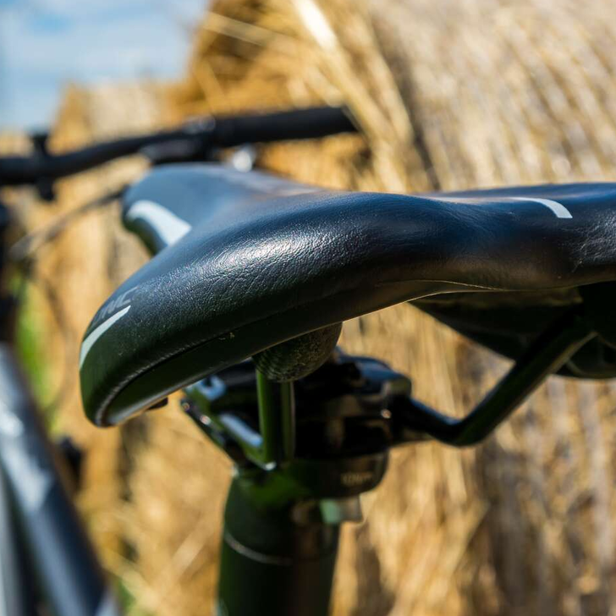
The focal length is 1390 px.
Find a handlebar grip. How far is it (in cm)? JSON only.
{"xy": [283, 126], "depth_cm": 117.1}
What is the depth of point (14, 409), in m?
0.99
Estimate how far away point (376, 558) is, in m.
1.25
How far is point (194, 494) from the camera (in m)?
1.66
